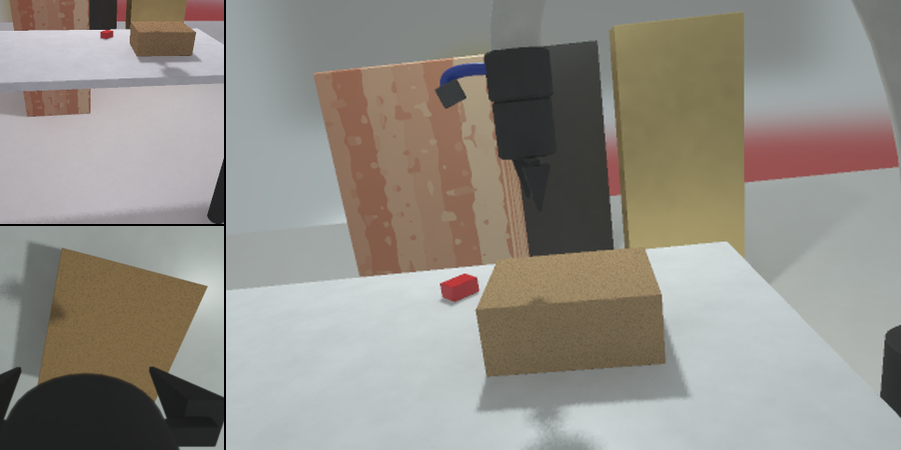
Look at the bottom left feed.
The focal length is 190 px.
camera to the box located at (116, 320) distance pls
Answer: Somewhere near 23.5 cm.
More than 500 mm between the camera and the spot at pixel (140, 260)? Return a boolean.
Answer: False
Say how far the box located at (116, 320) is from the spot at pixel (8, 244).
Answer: About 20.1 cm.
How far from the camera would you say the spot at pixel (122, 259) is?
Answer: Depth: 29.5 cm.
